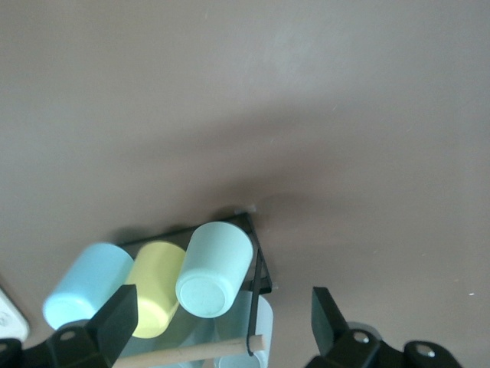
Operator: how long is the green cup @ (214, 269)
Don't use digits.
Robot: One hundred millimetres.
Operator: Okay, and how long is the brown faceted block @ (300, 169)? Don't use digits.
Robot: No brown faceted block visible.
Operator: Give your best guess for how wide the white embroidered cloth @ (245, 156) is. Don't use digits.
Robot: Not in frame.
